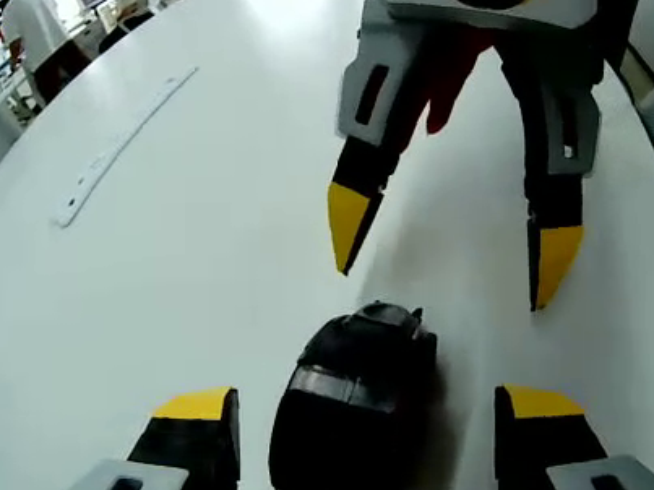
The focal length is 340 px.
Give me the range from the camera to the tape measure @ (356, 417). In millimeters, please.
~92 millimeters
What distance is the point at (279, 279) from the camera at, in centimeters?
~22.0 centimeters
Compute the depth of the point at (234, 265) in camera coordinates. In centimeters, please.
~23.4 centimeters
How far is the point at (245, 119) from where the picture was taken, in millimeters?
~332 millimeters
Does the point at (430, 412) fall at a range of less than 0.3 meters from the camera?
Yes
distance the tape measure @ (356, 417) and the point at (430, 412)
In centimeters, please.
~8.6 centimeters
